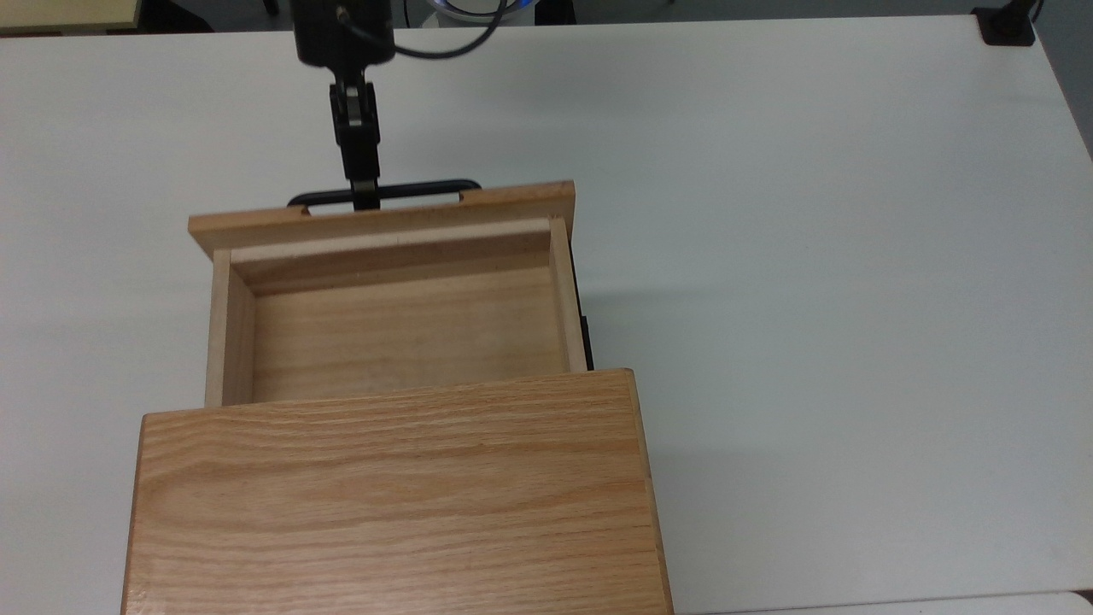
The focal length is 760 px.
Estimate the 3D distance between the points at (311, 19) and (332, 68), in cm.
3.6
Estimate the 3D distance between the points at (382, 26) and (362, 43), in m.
0.022
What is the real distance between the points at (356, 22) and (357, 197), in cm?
14.4
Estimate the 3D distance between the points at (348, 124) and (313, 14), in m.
0.080
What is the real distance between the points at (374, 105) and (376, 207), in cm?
8.7
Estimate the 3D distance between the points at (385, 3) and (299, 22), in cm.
6.5
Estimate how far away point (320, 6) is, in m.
0.545
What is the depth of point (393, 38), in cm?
58.8
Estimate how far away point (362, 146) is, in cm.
58.0
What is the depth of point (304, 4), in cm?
54.9
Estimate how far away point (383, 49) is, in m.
0.578
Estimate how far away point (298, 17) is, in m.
0.558
